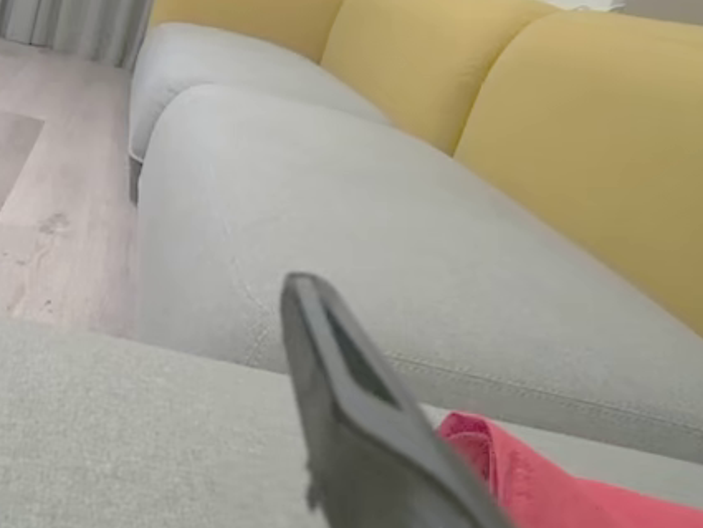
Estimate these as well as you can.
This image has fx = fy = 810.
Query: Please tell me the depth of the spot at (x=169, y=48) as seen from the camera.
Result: 211.9 cm
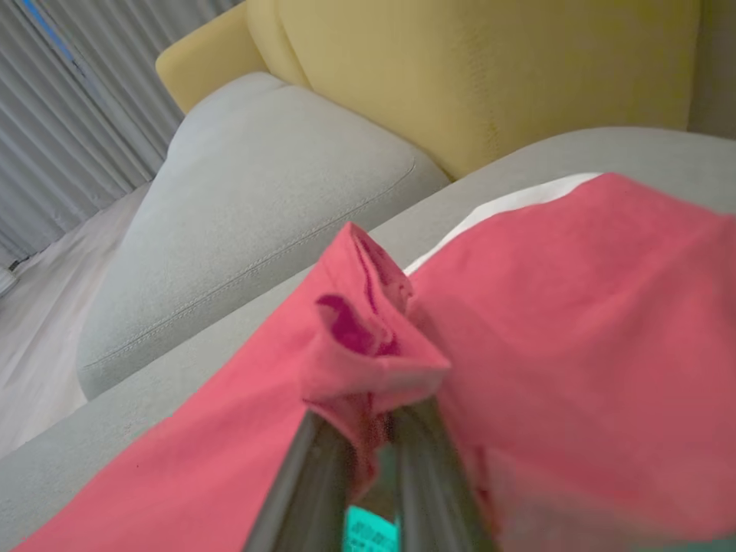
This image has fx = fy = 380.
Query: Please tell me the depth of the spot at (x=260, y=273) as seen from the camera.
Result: 45.1 cm
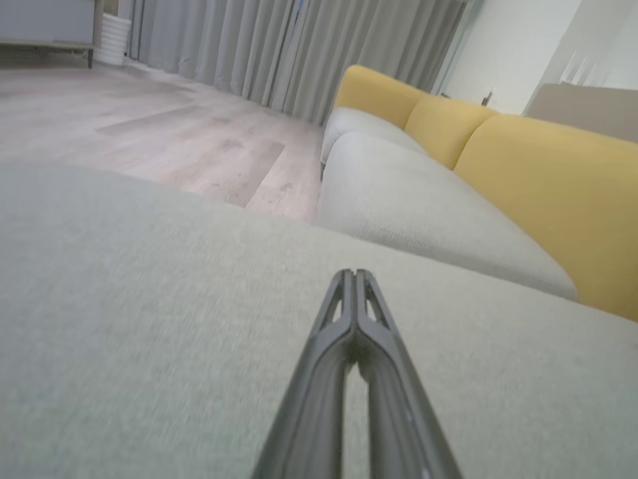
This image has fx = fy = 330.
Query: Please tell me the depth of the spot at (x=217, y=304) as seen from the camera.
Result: 22.9 cm
